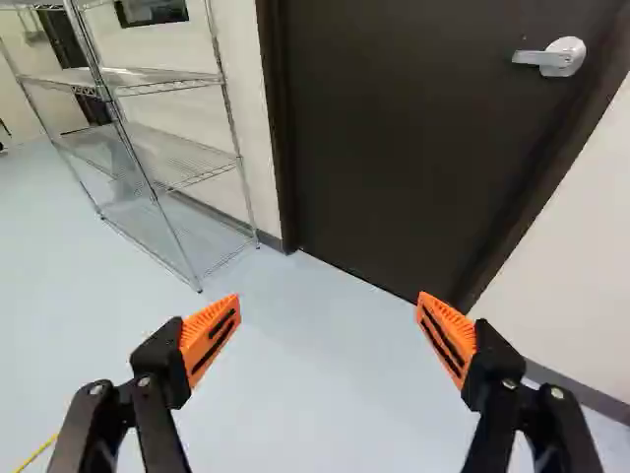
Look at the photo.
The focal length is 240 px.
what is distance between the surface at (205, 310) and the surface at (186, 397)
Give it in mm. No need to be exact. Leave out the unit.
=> 47
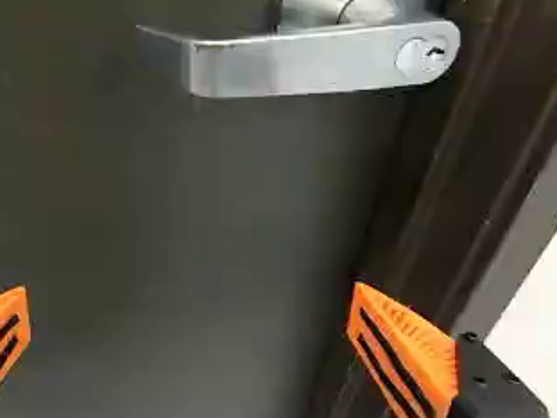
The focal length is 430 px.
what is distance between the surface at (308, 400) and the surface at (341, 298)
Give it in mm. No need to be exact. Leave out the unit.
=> 159
